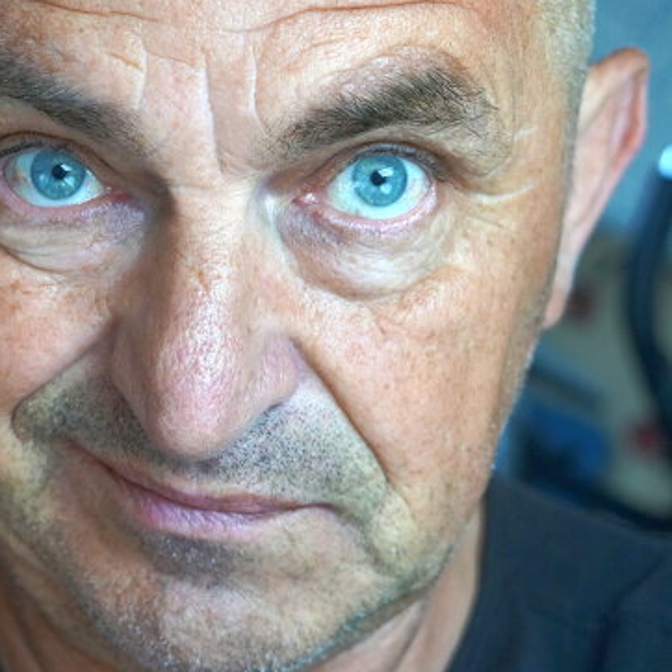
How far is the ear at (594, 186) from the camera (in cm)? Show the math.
Edge pixels: (603, 58), (560, 317)
Actual size: about 6.6 cm
Size in pixels = sqrt((603 - 560)^2 + (317 - 58)^2) = 263 px
Focal length: about 1860 px
Distance = focal length * actual size / size in pixels = 1860 * 6.6 / 263 = 46.7 cm
